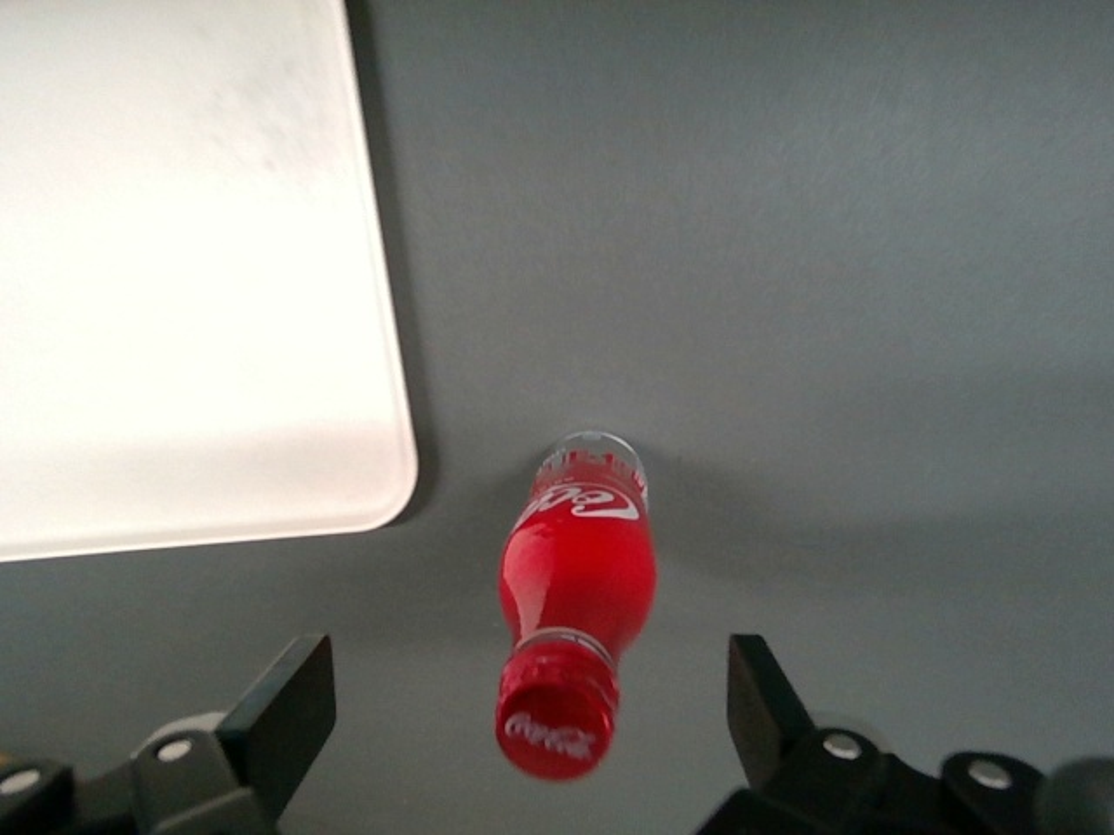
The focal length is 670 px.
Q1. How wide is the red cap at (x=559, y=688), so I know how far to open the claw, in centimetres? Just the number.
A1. 2.4

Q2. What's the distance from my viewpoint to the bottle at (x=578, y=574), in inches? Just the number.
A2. 7.2

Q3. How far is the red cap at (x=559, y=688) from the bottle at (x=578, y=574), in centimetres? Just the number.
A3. 4.5

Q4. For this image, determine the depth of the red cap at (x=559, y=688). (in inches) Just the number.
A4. 5.5

